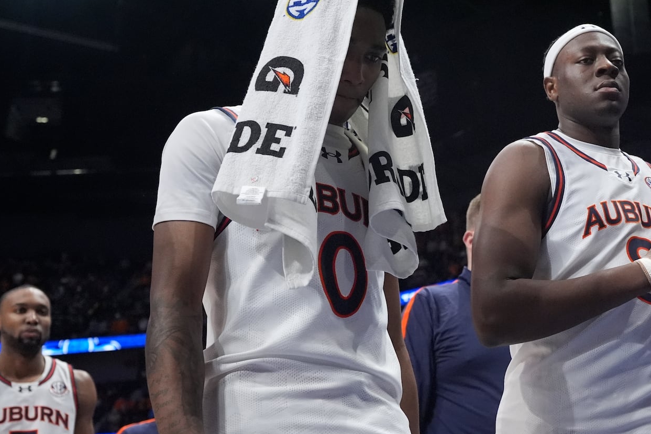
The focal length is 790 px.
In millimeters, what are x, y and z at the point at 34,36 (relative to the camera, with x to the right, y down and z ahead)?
(-7159, -4440, 19604)

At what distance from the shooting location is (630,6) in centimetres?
1662

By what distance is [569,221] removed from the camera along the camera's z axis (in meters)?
2.10

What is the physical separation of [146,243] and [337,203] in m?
22.8

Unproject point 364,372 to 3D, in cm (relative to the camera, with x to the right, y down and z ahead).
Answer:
(7, 29, 150)

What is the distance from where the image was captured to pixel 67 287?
70.9 ft

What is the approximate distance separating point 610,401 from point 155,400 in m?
1.14

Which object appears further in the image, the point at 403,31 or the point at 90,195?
the point at 90,195

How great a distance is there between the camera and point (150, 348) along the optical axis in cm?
140

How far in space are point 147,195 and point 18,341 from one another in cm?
1897

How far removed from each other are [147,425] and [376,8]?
2588 millimetres

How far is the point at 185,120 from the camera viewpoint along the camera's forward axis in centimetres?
161

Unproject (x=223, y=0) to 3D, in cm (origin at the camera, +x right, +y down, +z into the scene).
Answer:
(-241, -514, 1881)

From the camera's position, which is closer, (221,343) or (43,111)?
(221,343)

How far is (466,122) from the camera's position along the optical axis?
20474 mm

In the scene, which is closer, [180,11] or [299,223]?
[299,223]

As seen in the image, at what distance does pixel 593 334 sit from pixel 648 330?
147mm

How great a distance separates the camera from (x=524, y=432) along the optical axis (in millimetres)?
2011

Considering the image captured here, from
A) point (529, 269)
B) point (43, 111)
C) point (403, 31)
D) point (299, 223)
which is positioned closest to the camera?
point (299, 223)

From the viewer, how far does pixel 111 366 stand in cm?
2036

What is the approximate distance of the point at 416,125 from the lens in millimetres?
1751

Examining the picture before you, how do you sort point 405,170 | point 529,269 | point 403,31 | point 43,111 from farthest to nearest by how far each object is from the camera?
point 43,111
point 403,31
point 529,269
point 405,170

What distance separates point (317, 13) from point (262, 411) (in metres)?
0.77
